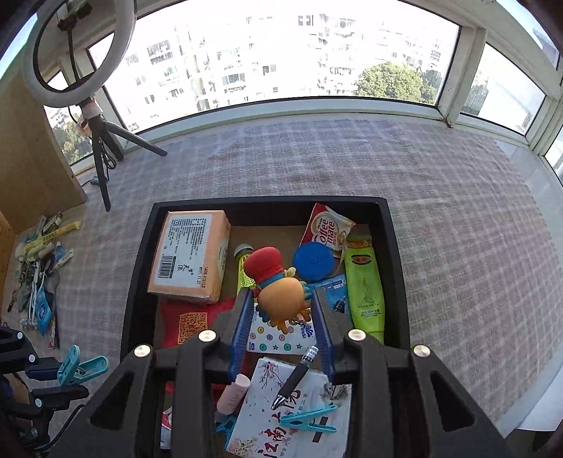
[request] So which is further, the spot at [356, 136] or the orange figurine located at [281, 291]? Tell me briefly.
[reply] I think the spot at [356, 136].
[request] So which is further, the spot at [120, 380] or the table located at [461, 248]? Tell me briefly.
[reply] I think the table located at [461, 248].
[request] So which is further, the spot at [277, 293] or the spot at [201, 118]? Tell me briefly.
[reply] I think the spot at [201, 118].
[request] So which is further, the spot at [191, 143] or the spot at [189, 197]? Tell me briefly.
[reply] I think the spot at [191, 143].
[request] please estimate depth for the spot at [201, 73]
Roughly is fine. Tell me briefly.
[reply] Looks like 364 millimeters.
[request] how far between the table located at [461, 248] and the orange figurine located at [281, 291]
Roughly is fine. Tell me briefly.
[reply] I get 332 millimeters.
